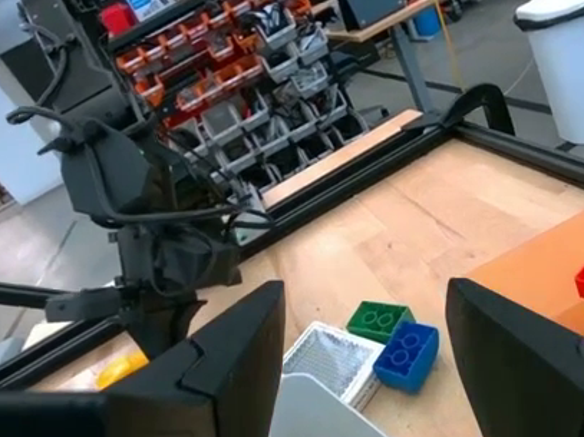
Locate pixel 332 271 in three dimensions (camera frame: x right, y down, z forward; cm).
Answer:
(4.5, 5.9, 51.3)

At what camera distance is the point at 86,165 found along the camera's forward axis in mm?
343

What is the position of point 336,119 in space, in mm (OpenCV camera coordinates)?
(222, -487, 2264)

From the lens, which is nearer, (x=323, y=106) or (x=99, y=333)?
(x=99, y=333)

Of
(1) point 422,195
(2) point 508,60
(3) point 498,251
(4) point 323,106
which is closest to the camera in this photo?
(3) point 498,251

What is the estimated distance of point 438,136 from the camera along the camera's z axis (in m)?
0.630

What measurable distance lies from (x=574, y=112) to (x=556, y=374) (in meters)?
2.161

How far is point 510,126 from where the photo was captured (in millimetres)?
653

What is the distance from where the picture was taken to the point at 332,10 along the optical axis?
7.237ft

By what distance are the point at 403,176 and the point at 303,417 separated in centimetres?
39.0

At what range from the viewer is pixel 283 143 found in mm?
2231

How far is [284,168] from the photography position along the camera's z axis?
7.580 feet

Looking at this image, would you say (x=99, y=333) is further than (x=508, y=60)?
No

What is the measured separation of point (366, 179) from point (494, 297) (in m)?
0.554

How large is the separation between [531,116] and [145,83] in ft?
6.202

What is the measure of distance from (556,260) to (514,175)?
8.12 inches

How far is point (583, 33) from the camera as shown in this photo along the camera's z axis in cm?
163.7

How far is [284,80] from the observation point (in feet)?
7.179

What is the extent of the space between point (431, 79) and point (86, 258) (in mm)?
2892

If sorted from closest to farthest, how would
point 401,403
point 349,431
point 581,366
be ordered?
1. point 581,366
2. point 349,431
3. point 401,403

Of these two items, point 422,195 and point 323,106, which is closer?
point 422,195

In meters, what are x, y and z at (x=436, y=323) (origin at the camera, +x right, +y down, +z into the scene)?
(0.120, 0.086, 0.376)

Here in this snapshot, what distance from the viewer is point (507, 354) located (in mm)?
74
